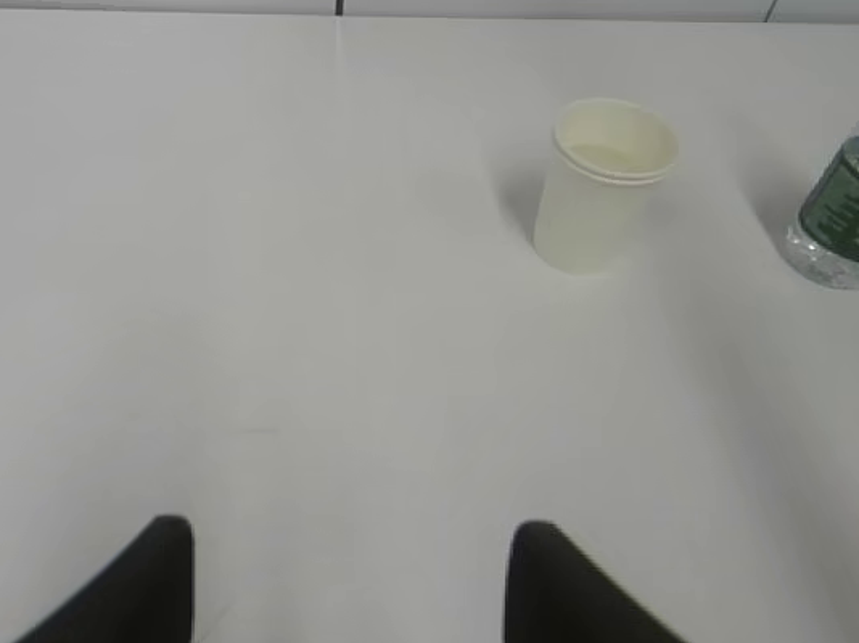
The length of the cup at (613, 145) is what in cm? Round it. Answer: 10 centimetres
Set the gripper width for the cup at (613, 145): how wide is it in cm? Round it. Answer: 6 centimetres
